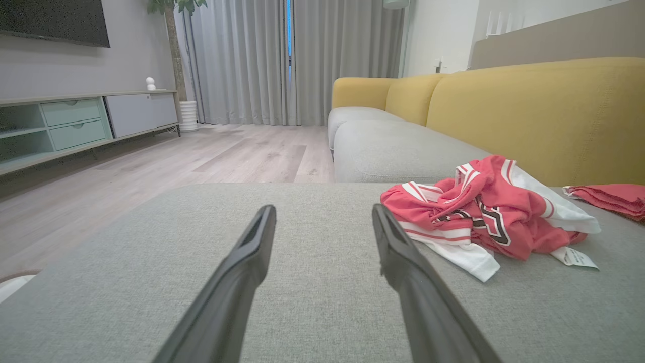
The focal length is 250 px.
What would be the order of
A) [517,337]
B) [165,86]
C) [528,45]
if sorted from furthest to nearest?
[165,86] → [528,45] → [517,337]

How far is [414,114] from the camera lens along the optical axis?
1824 millimetres

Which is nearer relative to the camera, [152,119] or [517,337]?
[517,337]

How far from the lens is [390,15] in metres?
3.234

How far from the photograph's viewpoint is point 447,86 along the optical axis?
141.6 centimetres

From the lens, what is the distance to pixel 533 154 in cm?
77.1

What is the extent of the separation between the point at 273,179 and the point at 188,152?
107.6cm

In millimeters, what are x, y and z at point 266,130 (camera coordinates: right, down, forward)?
(-731, -803, 3201)

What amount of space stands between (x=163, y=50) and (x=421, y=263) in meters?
3.824

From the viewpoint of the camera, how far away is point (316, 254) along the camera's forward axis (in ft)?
0.937

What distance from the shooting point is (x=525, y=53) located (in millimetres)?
1202

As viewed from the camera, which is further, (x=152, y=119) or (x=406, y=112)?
(x=152, y=119)

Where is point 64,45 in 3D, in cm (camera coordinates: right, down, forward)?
(-199.1, -113.7, 176.1)

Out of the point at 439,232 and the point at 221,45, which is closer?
the point at 439,232

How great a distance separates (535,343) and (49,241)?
1485mm

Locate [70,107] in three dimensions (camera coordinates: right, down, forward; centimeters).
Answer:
(-164.7, -55.5, 152.4)

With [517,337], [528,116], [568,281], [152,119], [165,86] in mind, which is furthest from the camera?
[165,86]

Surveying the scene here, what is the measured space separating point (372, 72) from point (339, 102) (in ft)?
3.549

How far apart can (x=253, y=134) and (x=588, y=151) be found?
113.60 inches

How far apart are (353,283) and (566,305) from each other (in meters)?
0.204

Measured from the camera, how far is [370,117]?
5.724 ft

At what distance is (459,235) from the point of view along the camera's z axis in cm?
27.3

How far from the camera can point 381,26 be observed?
327.9 cm
